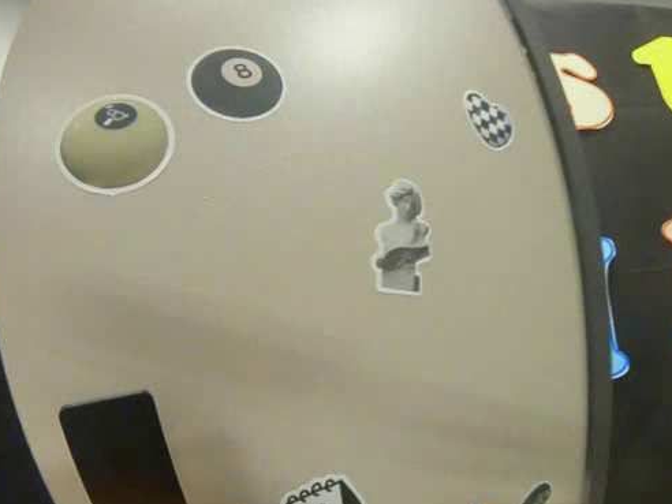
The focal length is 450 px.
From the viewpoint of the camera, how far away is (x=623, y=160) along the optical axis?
74.4 centimetres

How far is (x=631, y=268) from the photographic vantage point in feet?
2.303

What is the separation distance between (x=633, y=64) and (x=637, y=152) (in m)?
0.280

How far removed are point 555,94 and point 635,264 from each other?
1.895ft

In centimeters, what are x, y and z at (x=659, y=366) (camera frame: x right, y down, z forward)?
(61.5, 21.3, 64.3)

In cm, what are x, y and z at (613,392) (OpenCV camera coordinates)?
(52.6, 27.5, 66.6)

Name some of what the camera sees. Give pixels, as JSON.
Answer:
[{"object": "pale stickered door", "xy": [302, 287]}]

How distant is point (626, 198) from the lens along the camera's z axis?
729 mm

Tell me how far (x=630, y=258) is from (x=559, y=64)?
51.4 cm

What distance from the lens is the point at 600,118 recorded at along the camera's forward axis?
77.3cm

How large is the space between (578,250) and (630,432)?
2.076ft

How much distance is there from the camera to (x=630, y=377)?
661 millimetres

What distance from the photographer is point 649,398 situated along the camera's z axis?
0.636 metres

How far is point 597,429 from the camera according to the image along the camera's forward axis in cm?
27.9

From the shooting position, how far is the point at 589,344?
29.0cm
